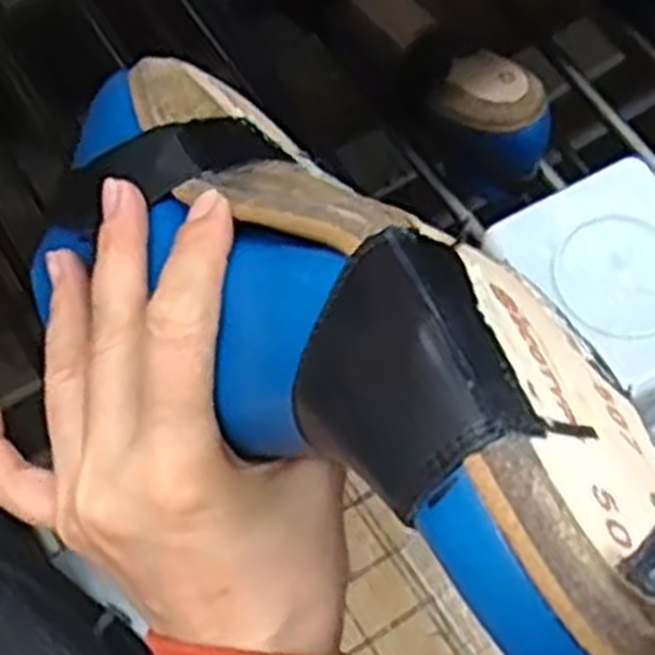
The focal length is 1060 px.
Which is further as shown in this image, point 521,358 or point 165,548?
point 165,548

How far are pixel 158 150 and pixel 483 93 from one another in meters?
0.369

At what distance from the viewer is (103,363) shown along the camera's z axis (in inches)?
11.40

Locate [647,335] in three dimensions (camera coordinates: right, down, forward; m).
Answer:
(0.148, 0.004, 0.484)

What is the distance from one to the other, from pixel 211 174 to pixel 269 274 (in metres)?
0.047

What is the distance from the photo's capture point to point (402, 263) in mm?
225

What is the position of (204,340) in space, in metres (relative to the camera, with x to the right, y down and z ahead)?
(-0.030, 0.003, 0.264)

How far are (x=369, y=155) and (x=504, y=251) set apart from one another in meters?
0.235

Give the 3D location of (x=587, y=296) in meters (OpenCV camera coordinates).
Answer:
(0.121, -0.014, 0.490)

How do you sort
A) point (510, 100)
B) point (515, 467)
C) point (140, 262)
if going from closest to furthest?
point (515, 467), point (140, 262), point (510, 100)

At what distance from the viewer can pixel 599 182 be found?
1.722 ft

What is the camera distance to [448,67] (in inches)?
26.18

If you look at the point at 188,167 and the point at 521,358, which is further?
the point at 188,167

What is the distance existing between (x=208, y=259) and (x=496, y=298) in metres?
0.075

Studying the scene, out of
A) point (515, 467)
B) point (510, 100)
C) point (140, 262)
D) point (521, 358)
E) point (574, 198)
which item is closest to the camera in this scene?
point (515, 467)

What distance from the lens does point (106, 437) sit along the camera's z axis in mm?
281

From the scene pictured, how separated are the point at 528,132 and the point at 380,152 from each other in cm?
10.4

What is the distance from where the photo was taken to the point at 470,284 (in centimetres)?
23.7

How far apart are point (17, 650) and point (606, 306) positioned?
0.303 meters

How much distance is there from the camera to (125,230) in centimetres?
30.3

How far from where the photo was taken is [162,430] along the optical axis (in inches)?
10.50

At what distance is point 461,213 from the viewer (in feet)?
2.306

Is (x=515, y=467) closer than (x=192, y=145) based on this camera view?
Yes
